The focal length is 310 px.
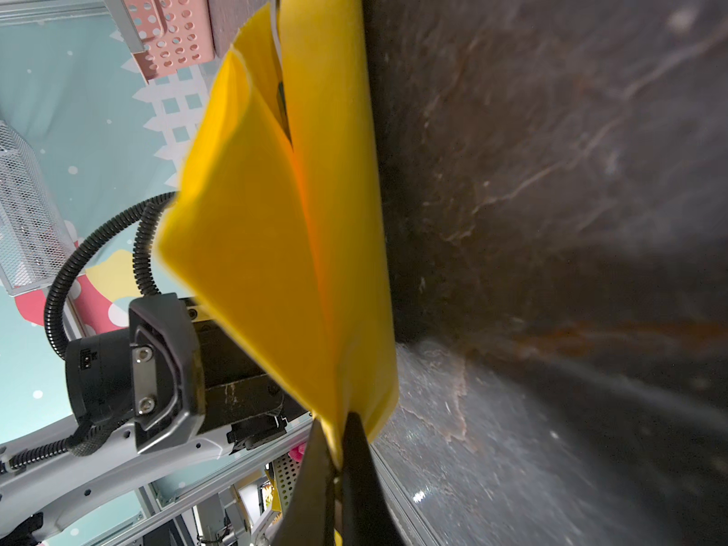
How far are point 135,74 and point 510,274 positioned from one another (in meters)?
0.861

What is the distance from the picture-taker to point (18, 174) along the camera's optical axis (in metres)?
0.533

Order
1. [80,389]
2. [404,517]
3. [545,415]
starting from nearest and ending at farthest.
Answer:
[545,415] < [80,389] < [404,517]

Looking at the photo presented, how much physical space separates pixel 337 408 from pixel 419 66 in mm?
86

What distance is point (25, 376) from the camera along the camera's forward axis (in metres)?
0.580

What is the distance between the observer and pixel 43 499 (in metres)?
0.234

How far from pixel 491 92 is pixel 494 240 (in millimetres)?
29

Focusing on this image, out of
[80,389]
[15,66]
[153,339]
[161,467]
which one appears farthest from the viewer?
[15,66]

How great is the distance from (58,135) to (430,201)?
0.845 metres

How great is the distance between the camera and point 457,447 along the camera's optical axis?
0.421 feet

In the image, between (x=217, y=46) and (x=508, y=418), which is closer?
(x=508, y=418)

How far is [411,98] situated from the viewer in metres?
0.080

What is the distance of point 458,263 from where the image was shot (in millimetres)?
87

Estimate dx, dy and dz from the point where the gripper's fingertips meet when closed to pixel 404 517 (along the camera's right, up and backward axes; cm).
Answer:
(4.1, -14.1, -16.7)

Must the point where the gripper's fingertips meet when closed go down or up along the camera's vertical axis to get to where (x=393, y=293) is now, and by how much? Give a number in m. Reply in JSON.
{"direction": "up", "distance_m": 0.039}

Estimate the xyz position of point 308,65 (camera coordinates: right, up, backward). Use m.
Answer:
(-0.016, 0.054, -0.082)

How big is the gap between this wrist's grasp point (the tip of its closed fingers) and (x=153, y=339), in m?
0.090

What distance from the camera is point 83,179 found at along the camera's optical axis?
23.23 inches

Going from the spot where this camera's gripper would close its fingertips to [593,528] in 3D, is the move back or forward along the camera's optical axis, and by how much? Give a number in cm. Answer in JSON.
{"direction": "back", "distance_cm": 1.7}

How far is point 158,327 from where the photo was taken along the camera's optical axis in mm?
119

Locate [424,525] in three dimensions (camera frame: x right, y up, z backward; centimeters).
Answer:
(3.9, -15.7, -21.4)

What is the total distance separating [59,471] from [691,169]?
385 mm

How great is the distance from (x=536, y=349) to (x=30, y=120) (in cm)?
90.7

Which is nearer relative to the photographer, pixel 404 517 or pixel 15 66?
pixel 404 517

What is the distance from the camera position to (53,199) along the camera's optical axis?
571 mm

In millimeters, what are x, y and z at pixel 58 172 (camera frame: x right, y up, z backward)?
(-633, 194, -573)

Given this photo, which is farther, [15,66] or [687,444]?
[15,66]
